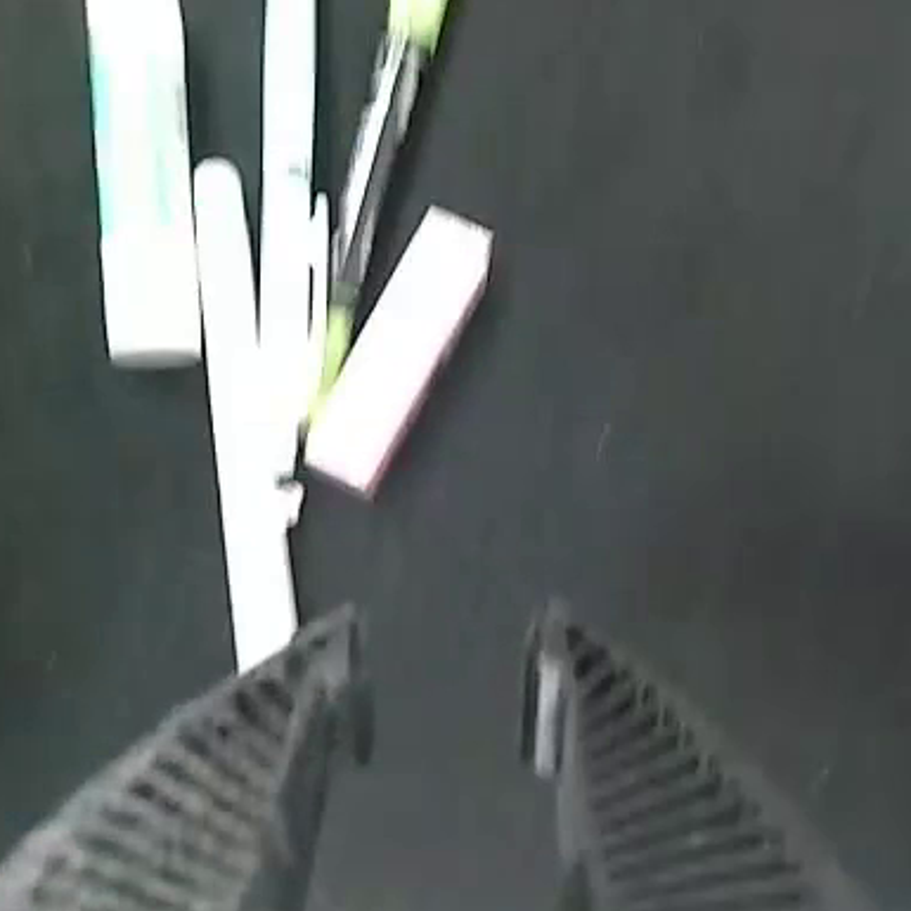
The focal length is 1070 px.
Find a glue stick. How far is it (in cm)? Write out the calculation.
Pixel: (140, 166)
Edges: (94, 165), (191, 159)
Size in pixels = √((191 − 94)² + (165 − 159)²) = 97 px
Physical size ≈ 2.1 cm
Distance from the camera = focal length × physical size ÷ size in pixels = 1070 × 2.1 ÷ 97 = 23.2 cm
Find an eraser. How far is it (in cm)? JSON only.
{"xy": [393, 351], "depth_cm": 24.6}
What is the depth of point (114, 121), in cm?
24.1
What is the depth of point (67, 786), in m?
0.239
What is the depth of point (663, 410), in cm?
25.6
